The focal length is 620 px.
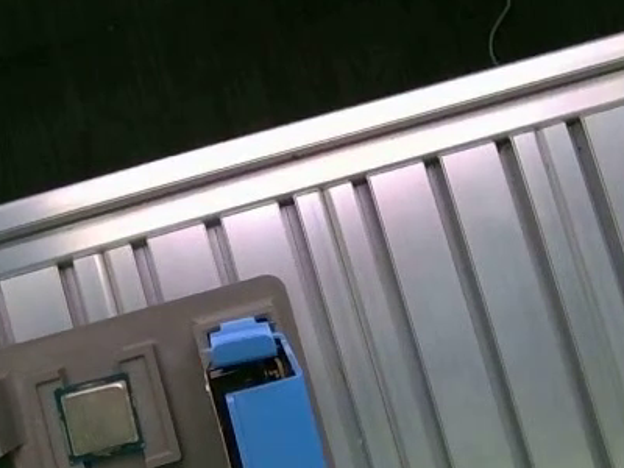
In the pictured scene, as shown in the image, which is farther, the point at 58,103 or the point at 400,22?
the point at 400,22

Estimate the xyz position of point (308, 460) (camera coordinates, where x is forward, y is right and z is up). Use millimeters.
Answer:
(156, -1, -58)

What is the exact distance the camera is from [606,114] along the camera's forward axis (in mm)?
346

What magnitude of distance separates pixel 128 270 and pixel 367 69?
3.041 feet

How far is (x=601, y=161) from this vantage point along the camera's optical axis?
34.2 cm

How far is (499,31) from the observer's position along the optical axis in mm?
1196

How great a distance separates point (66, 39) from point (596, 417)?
1078mm

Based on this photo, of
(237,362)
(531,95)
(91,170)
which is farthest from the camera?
(91,170)

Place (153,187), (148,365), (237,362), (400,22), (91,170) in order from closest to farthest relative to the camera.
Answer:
(237,362), (148,365), (153,187), (91,170), (400,22)

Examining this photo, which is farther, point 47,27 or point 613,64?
point 47,27

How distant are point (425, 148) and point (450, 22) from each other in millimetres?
940

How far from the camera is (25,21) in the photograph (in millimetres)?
1099

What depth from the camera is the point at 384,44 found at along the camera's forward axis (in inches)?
45.92

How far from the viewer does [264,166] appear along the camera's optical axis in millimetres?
326

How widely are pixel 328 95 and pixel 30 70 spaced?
546mm

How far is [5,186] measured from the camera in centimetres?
106.3

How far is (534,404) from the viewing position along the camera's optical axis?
324mm

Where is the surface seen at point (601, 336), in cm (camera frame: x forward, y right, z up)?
(33.2, 14.9, -5.3)

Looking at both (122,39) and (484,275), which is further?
(122,39)

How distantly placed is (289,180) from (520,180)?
122 mm

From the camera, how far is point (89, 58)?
3.623 feet

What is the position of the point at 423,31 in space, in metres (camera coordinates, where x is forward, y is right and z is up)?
(1.178, 0.202, 0.371)

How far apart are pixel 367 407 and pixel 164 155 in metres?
0.869
